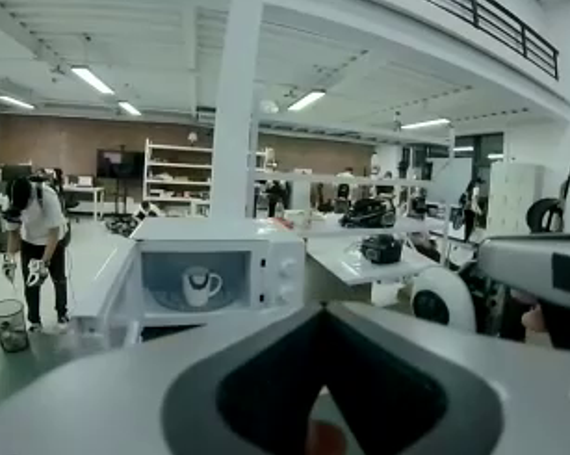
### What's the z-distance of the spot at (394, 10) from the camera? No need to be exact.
It's 164 centimetres away.

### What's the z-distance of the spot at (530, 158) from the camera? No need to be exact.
It's 373 centimetres away.

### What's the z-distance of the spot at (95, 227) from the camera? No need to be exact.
It's 526 centimetres away.

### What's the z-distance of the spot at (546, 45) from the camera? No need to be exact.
It's 265 centimetres away.

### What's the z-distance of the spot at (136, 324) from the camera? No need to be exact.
It's 61 centimetres away.

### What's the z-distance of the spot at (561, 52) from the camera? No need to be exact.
It's 275 centimetres away.

